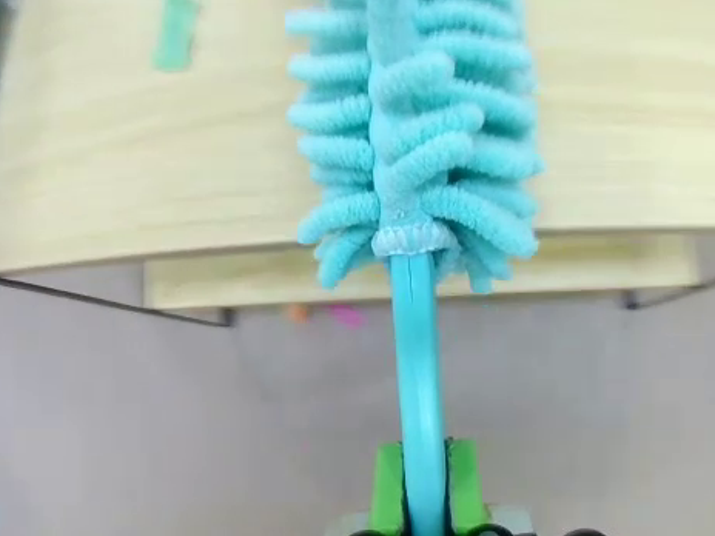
estimated depth of the spot at pixel 355,261 (mm) = 146
the spot at pixel 506,421 or the teal duster at 406,120 farther away = spot at pixel 506,421
more distant: the spot at pixel 669,376 or the spot at pixel 557,48 = spot at pixel 669,376
